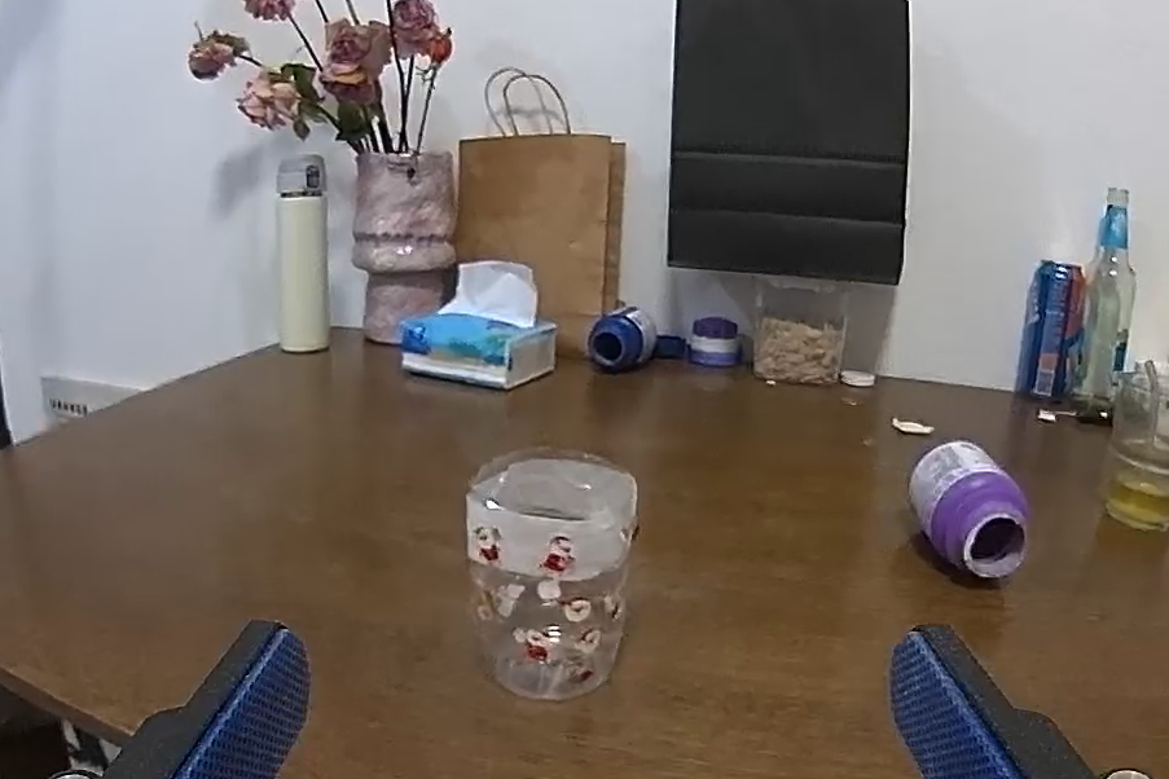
Question: Along whichever side is longest, how long is the cup seen at 550,520? Give it in cm. No need to be exact.
Answer: 11 centimeters

Question: Would the cup seen at 550,520 make it through a 9.2 centimeters-wide passage? Write 1 for yes and 0 for no.
Answer: 1

Question: Is the cup seen at 550,520 farther from the camera than the tissue box seen at 443,346, or is it the other way around?
Answer: the tissue box

Question: Based on this photo, what's the distance between the cup seen at 550,520 and the tissue box seen at 443,346? Give it in cm. No need to be exact.
Answer: 53 centimeters

